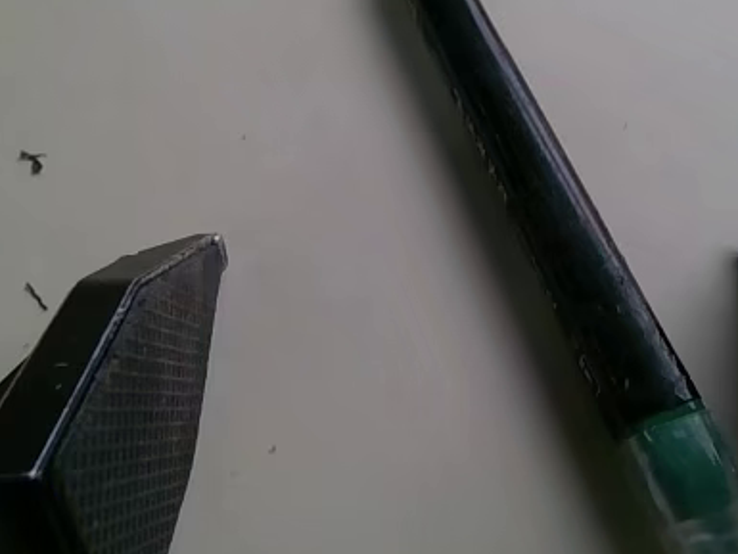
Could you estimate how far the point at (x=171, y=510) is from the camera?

8.0 cm

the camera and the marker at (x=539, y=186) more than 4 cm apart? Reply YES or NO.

YES

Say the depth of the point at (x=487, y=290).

10.2 cm

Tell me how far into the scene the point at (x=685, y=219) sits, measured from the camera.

10.4 cm

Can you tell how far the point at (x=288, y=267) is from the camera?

10.5 cm

